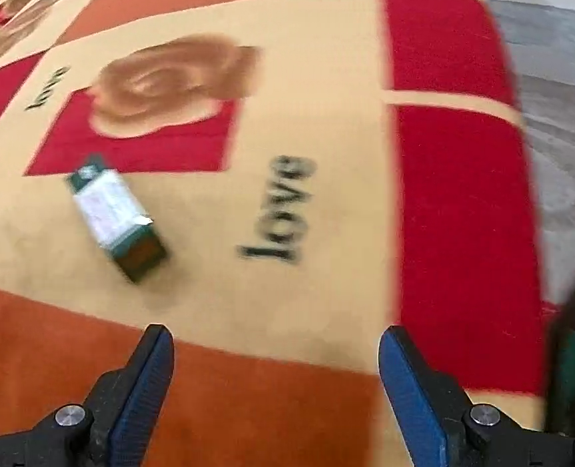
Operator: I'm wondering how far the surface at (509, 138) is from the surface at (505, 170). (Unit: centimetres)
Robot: I'd say 2.2 centimetres.
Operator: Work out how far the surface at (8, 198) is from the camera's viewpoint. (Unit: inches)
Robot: Somewhere near 9.1 inches.
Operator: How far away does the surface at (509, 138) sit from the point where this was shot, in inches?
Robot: Close to 6.9 inches.
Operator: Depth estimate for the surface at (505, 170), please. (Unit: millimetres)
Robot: Around 166 millimetres.
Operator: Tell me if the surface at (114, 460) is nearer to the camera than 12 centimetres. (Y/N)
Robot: Y
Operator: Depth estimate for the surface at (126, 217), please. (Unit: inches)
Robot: Around 6.6 inches.
